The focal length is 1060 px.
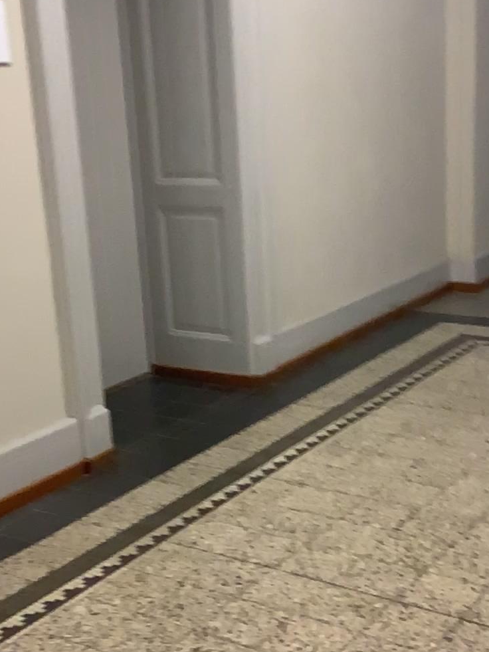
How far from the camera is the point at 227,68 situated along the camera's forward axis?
4739 millimetres

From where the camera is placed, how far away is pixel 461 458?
393 cm

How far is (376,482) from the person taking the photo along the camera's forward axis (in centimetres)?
375

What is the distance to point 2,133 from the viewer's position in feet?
12.0

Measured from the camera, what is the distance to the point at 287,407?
460 cm

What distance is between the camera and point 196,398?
4.85 m

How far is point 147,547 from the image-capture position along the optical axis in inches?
132

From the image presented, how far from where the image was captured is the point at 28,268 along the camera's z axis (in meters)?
3.84

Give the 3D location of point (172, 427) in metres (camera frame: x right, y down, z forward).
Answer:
(-0.30, 0.43, 4.45)

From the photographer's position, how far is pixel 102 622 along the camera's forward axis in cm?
291

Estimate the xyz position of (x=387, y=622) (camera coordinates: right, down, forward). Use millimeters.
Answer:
(381, 794, 2821)

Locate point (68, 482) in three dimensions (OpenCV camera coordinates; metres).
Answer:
(-0.66, 0.58, 3.95)
